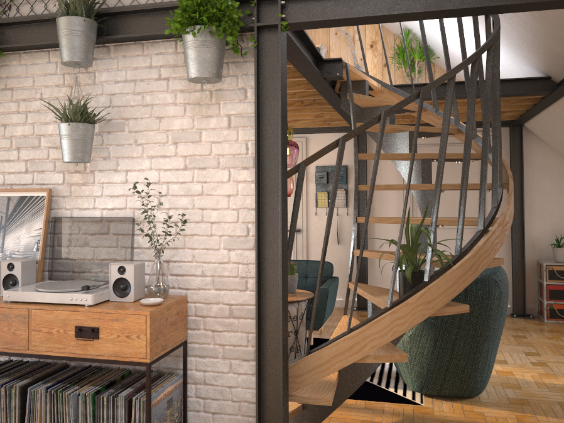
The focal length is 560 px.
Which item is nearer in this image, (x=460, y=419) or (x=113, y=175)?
(x=113, y=175)

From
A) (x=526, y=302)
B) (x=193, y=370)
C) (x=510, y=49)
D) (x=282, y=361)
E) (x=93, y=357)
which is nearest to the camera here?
(x=93, y=357)

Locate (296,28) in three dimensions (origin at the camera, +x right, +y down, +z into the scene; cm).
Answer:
(8, -94, 283)

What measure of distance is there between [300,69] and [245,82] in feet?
3.11

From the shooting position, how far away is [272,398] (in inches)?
113

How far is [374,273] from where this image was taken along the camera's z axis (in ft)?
24.5

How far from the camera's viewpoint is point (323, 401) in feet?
9.78

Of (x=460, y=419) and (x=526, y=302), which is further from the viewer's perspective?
(x=526, y=302)

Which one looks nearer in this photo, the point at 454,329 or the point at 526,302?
the point at 454,329

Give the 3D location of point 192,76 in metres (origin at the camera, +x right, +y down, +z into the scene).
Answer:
(-0.44, -0.66, 2.70)

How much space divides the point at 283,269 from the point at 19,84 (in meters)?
1.91

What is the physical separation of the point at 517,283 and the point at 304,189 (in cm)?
293

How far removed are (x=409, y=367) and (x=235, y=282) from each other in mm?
1908

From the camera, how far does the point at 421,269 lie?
11.7 feet

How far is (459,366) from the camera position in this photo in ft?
13.3

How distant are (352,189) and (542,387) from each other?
367 centimetres

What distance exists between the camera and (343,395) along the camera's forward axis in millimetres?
3424

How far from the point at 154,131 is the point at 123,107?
238 millimetres

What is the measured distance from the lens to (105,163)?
310 cm

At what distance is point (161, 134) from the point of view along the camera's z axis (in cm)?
302

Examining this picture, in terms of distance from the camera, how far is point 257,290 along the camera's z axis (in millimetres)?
2810

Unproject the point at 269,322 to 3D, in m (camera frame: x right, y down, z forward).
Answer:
(-0.06, 0.56, 2.86)

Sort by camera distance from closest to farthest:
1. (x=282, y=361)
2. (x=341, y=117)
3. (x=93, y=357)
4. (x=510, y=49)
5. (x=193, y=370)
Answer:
(x=93, y=357) → (x=282, y=361) → (x=193, y=370) → (x=510, y=49) → (x=341, y=117)
